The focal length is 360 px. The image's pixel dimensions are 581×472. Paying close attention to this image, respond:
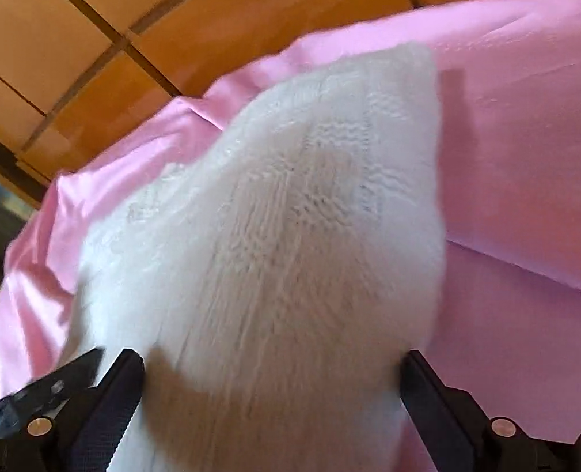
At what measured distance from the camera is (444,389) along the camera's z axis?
0.276 feet

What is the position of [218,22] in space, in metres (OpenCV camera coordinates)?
(-0.085, -0.271, 0.382)

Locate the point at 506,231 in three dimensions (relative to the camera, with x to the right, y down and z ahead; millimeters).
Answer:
(99, -3, 141)

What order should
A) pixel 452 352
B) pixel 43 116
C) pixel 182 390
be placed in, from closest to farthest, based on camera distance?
pixel 182 390, pixel 452 352, pixel 43 116

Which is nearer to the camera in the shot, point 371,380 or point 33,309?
point 371,380

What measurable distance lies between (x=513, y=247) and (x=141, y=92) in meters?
0.590

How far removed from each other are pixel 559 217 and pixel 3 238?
4222 millimetres

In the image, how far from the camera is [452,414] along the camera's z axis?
0.244 ft

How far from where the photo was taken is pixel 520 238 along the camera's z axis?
136mm

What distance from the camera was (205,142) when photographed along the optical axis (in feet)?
1.164

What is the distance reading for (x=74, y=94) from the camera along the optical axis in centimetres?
56.8

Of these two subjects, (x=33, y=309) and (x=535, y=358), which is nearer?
(x=535, y=358)

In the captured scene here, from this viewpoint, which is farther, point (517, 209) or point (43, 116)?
point (43, 116)

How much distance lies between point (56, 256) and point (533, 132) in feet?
1.938

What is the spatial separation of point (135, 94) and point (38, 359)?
0.456 metres

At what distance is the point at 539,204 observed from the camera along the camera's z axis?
13.6 cm

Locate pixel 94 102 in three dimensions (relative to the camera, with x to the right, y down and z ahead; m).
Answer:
(-0.379, -0.270, 0.586)

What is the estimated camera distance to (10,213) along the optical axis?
3.002 meters

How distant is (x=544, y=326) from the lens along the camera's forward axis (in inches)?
4.47

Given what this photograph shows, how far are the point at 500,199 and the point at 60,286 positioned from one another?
487 millimetres

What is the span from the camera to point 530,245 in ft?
0.432

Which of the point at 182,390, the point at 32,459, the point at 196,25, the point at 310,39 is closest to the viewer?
the point at 32,459

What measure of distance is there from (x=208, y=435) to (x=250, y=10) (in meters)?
0.421
